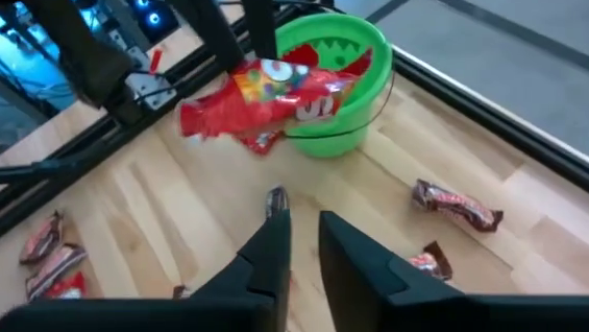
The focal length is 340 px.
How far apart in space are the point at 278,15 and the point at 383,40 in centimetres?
31.1

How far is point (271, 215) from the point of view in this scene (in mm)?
442

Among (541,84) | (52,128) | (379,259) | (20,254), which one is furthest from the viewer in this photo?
(541,84)

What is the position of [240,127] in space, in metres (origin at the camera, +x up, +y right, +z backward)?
(0.011, -0.016, -0.101)

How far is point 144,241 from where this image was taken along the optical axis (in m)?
0.477

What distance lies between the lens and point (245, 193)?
48.3 centimetres

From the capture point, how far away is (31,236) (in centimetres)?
49.5

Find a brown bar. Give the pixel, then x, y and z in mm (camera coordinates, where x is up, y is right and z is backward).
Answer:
(457, 207), at (-47, 184, -391)

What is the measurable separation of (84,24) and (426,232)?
0.490 m

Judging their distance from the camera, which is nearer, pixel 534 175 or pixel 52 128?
pixel 534 175

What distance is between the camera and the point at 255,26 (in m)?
0.122

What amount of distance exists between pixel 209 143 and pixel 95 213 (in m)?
0.210

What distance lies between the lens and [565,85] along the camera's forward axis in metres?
1.405

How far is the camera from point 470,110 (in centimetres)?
46.1

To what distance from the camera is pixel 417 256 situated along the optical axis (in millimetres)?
395

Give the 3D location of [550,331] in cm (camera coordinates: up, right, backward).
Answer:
(-1.8, 2.7, -3.7)

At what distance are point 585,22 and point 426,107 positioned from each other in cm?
161.3

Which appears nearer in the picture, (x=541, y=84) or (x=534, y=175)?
(x=534, y=175)
